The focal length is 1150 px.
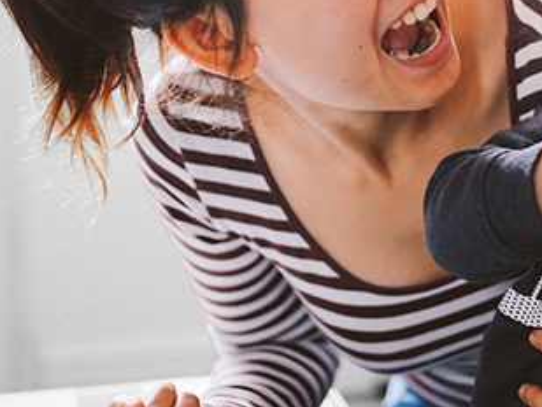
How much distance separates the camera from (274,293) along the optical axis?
1.16 m

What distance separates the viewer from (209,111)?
1128 millimetres

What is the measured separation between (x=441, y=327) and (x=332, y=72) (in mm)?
268

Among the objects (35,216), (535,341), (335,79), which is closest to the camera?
(535,341)

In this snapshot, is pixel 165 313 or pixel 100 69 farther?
pixel 165 313

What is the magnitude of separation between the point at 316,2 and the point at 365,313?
11.9 inches

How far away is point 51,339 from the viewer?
2458mm

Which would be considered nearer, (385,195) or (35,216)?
(385,195)

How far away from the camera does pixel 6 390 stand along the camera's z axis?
239 centimetres

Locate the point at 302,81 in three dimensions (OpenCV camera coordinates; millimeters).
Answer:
(28, -107, 1005)

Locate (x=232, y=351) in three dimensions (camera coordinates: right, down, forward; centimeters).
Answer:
(-4, 15, 116)

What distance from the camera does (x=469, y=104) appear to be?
1039 millimetres

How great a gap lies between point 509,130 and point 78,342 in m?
1.75

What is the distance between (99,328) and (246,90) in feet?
4.67

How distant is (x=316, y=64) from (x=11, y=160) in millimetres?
1533

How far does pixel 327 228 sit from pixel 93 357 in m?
1.48

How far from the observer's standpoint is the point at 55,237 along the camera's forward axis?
7.92ft

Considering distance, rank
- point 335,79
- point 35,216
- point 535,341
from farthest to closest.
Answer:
point 35,216, point 335,79, point 535,341

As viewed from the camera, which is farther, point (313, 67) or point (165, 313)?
point (165, 313)

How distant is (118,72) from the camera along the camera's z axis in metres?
1.12

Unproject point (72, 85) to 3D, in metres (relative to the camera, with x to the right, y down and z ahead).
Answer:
(-0.19, -0.11, 1.11)

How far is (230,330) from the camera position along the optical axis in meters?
1.17

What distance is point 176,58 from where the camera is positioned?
1184mm
